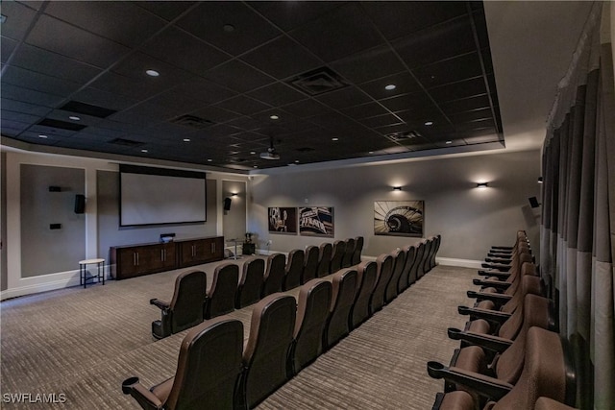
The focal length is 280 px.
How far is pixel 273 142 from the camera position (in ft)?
21.3

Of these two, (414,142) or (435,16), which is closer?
(435,16)

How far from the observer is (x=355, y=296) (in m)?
3.58

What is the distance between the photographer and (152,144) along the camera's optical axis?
662 cm

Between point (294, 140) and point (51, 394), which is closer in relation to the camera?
point (51, 394)

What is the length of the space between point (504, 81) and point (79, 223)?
29.8 ft

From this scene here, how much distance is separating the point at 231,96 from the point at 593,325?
13.5ft

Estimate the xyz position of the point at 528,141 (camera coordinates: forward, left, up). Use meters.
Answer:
(6.07, -4.76, 1.36)

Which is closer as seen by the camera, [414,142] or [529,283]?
[529,283]

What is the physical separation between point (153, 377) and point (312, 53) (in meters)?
3.60

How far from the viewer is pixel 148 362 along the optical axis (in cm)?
314

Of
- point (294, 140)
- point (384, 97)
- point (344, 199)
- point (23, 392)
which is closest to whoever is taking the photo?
point (23, 392)

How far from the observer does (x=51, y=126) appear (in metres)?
5.00

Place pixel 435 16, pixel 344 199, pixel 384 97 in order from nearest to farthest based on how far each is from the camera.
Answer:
pixel 435 16 → pixel 384 97 → pixel 344 199

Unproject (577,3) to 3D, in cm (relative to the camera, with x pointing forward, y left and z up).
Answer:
(193, -184, 138)

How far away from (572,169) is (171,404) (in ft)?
10.7

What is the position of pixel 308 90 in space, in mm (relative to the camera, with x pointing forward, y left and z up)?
(3654, -19, 1477)

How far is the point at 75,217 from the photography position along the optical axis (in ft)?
23.1

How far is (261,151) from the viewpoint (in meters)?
7.55

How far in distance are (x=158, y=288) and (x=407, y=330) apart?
17.6ft

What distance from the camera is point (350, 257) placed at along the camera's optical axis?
7.36m

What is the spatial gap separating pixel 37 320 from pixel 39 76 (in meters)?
3.87

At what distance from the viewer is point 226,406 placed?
6.73 feet
